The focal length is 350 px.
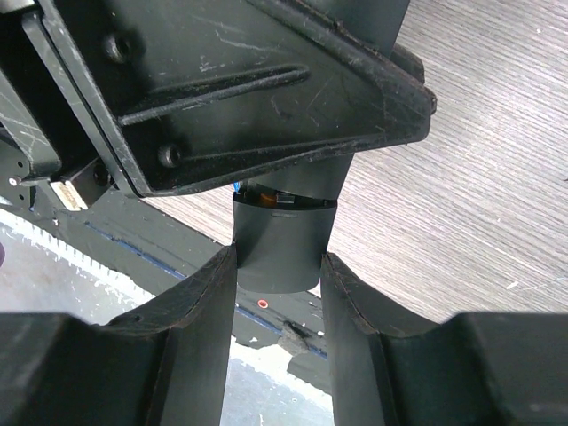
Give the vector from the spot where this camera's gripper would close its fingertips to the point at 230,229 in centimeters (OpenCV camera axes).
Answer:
(-4.5, -0.4, 15.1)

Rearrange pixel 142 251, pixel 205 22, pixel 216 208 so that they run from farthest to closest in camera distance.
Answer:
pixel 142 251, pixel 216 208, pixel 205 22

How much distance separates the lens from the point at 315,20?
0.079 meters

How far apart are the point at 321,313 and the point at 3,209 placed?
0.361 m

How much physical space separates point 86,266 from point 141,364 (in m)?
0.383

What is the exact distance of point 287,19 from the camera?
3.08 inches

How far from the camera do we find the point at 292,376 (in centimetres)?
35.6

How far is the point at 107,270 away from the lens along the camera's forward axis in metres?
0.371

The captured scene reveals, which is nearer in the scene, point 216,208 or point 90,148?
point 90,148

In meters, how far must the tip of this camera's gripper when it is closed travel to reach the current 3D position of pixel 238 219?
0.024

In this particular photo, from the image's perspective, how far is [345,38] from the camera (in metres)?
0.082

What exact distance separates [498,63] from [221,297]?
7.66 inches

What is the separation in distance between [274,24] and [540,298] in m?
0.266

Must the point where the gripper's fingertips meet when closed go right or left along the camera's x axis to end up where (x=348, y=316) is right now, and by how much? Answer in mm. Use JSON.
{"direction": "right", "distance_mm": 17}

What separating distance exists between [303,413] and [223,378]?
321 millimetres

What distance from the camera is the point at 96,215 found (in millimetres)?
340

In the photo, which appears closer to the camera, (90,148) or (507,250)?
(90,148)

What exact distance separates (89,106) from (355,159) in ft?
0.598

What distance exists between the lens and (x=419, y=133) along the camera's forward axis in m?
0.092

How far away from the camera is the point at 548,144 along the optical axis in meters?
0.200

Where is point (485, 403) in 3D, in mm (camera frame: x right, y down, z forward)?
(19, 18, 33)

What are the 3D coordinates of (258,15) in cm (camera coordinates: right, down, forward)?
(-0.6, -4.6, 8.0)

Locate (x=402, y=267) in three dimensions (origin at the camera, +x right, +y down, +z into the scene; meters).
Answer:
(0.090, 0.042, 0.266)

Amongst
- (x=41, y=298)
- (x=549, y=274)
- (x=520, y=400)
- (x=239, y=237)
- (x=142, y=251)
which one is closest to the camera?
(x=520, y=400)

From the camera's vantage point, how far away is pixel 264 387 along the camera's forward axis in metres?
0.377

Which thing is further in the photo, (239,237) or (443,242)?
(443,242)

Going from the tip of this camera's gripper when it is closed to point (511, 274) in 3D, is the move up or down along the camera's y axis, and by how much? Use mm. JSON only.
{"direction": "down", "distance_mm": 25}
